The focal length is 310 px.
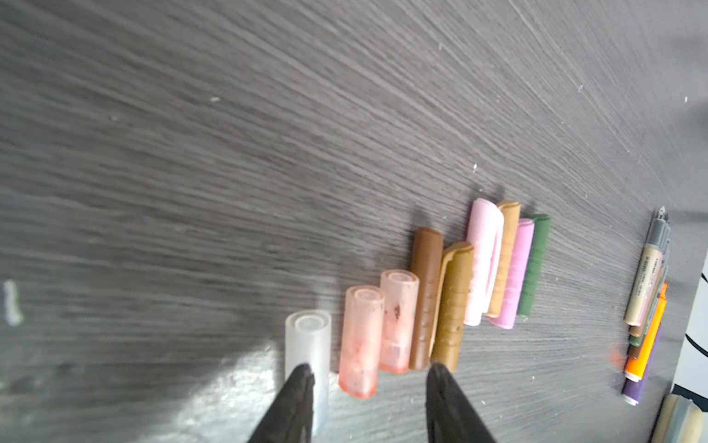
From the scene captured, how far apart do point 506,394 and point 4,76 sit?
265mm

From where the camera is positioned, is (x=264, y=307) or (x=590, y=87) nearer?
(x=264, y=307)

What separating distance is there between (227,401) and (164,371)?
0.92 inches

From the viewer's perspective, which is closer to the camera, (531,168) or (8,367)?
(8,367)

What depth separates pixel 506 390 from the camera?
0.208m

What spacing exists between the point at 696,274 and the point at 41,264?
2.702 ft

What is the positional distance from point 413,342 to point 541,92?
14.9 centimetres

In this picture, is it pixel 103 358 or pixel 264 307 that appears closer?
pixel 103 358

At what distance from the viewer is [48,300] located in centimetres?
7.7

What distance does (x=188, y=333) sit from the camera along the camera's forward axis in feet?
0.312

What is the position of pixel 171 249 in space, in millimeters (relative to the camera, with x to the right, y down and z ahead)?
(-51, 7, 88)

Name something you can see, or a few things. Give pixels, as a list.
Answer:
- clear cap (307, 345)

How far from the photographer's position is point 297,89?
0.098 metres

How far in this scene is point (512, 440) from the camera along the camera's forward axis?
0.226m

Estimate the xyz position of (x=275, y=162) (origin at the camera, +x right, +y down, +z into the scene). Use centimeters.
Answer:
(-2.4, -1.8, 9.9)

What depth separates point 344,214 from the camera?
0.116 m

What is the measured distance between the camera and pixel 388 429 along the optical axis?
0.494ft

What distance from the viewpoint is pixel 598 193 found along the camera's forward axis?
9.29 inches
